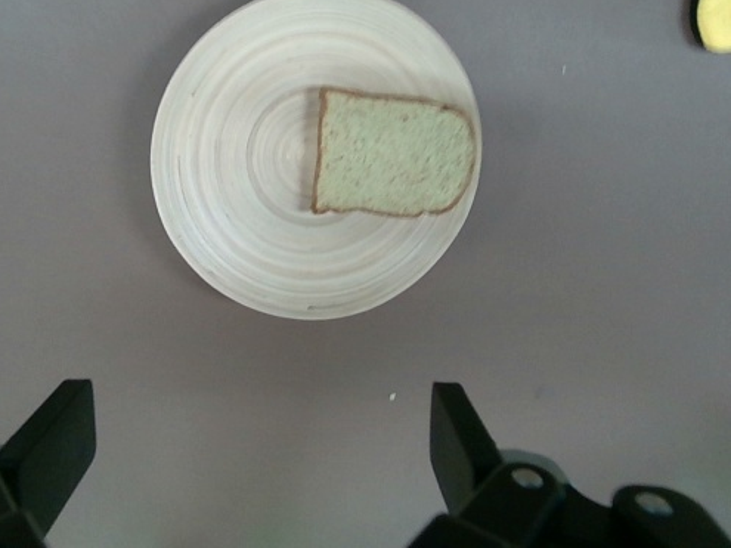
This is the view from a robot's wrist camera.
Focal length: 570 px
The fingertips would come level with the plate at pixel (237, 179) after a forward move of thirty-six centimetres.
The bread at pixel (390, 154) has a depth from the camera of fifty-two centimetres.
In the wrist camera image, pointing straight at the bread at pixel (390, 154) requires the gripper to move up.
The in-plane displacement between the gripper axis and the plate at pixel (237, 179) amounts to five centimetres to the left and five centimetres up.
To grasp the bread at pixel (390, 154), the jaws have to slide right.
